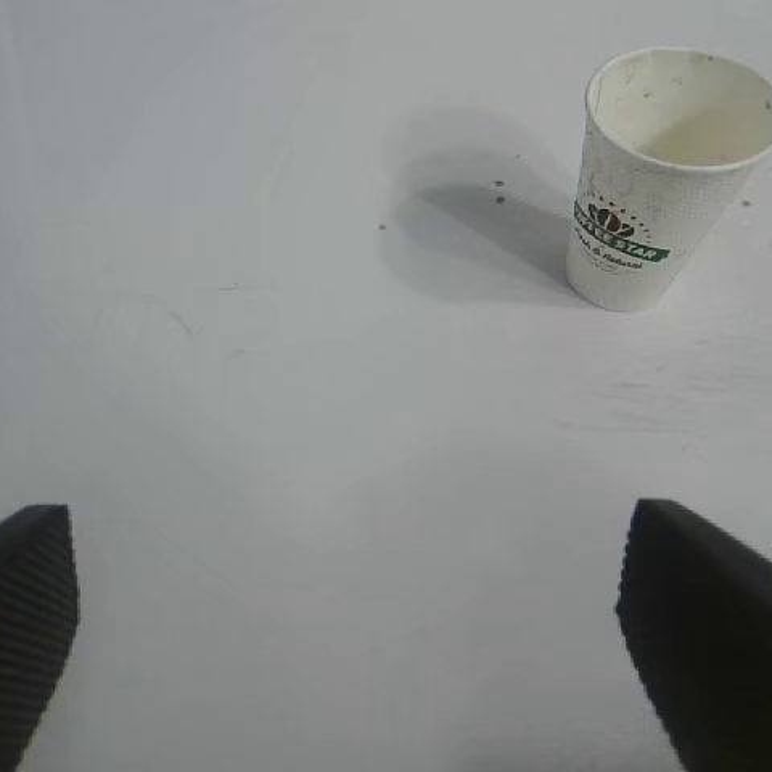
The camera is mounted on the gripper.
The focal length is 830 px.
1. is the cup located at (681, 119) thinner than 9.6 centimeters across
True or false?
True.
